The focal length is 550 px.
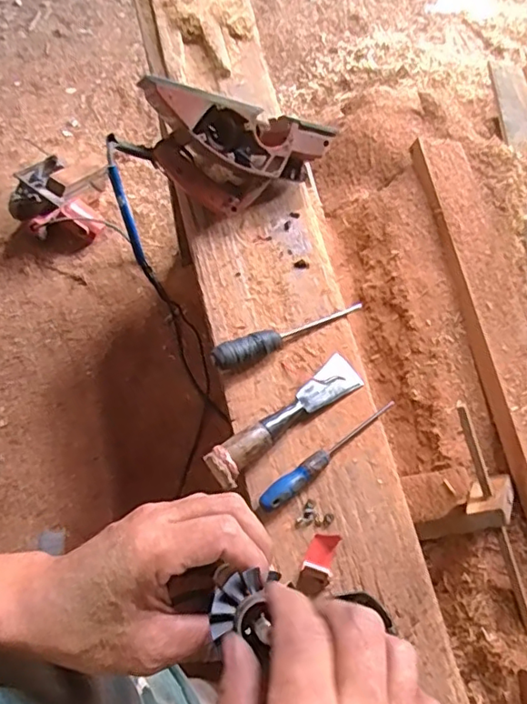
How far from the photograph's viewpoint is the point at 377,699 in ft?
0.731

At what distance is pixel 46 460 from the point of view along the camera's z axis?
1.393 m

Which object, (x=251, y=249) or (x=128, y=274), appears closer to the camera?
(x=251, y=249)

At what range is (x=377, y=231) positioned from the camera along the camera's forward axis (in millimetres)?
1045

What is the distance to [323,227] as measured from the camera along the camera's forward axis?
1.115 meters

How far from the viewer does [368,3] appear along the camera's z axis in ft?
6.233

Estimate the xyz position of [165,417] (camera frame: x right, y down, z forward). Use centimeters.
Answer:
(-26.0, 17.3, 146.4)

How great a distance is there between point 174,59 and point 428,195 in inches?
19.98

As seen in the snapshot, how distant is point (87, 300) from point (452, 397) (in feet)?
3.352

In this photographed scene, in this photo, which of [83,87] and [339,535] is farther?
[83,87]

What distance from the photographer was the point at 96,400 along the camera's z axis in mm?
1466

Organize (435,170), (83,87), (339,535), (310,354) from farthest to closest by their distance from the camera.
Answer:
(83,87), (435,170), (310,354), (339,535)

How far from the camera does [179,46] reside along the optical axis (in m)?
0.945

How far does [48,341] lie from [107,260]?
27.8 centimetres

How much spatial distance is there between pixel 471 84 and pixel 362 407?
131.6cm

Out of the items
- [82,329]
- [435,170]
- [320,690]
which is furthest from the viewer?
[82,329]

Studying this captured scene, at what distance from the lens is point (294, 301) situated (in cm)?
80.5

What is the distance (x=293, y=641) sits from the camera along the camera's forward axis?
0.234 meters

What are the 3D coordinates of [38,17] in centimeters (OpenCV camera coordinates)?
(-74.7, -110.8, 186.2)

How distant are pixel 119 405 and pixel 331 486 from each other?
89.0cm

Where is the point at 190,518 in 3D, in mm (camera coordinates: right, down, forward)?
(-41, 94, 309)

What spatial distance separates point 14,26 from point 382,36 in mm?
1230
